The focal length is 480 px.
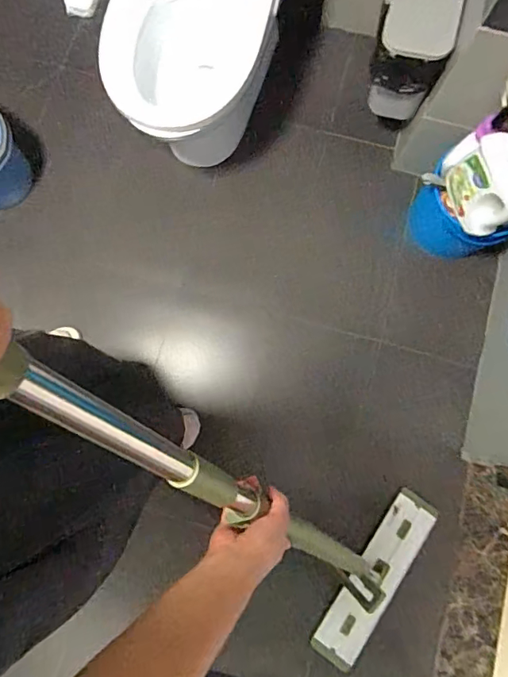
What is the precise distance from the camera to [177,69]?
46.10 inches

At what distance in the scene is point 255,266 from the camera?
1.55 metres

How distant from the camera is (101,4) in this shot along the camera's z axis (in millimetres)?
1063

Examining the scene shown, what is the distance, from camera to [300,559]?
4.171ft

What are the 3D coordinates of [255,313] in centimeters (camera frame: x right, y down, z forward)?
(0.6, -9.3, 153.6)

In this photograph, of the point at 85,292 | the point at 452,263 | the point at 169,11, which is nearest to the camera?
the point at 169,11

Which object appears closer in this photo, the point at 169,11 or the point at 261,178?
the point at 169,11

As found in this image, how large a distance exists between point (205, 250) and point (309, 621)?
3.555 ft

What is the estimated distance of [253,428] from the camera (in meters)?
1.54

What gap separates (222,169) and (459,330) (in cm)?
88.9

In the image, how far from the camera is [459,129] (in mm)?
1268

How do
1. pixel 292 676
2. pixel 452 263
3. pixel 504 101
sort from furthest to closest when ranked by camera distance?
pixel 452 263 > pixel 292 676 > pixel 504 101

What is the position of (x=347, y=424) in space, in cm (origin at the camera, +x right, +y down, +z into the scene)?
(27.8, 24.4, 146.8)

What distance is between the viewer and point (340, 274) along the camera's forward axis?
1500 millimetres

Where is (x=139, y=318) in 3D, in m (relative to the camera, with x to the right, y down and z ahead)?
(-0.378, -0.077, 1.570)

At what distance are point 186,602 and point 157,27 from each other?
1192mm

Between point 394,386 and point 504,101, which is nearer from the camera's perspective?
point 504,101

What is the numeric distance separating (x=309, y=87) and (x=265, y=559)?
1460 mm

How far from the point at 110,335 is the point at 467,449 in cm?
110.8

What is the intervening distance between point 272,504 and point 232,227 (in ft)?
3.78

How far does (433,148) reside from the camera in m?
1.34

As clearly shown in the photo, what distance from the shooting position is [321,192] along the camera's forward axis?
1.52 metres

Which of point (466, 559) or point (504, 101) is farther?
point (466, 559)
